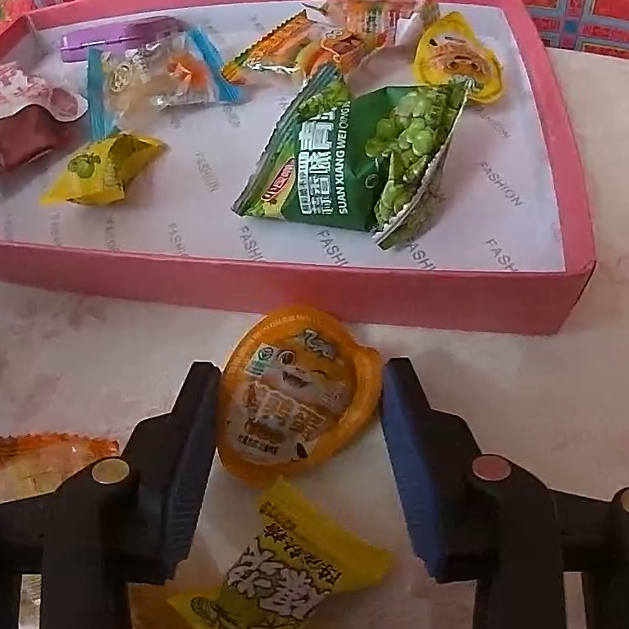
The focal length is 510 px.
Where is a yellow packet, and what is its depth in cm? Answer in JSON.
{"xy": [304, 558], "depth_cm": 9.1}
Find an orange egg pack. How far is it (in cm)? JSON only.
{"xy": [300, 388], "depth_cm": 11.3}
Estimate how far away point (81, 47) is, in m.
0.221
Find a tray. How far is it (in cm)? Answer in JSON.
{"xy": [172, 262], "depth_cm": 12.3}
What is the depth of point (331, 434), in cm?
11.1
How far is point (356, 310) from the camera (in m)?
0.132
